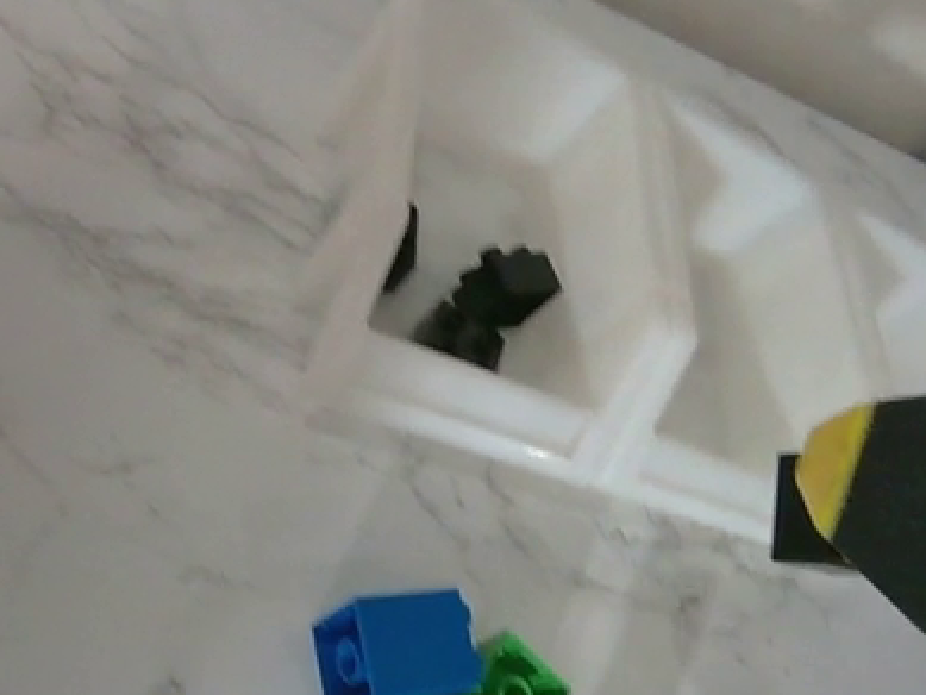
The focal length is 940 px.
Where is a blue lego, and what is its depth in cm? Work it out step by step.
Pixel: (396, 650)
Edges: (317, 666), (471, 638)
Span in pixels = √((471 − 317)² + (666 − 638)²) = 157 px
True span ≈ 4.9 cm
Depth = focal length × true span / span in pixels = 940 × 4.9 / 157 = 29.3 cm
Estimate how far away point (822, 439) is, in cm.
23.9
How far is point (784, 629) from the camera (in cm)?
42.2
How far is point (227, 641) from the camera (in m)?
0.282
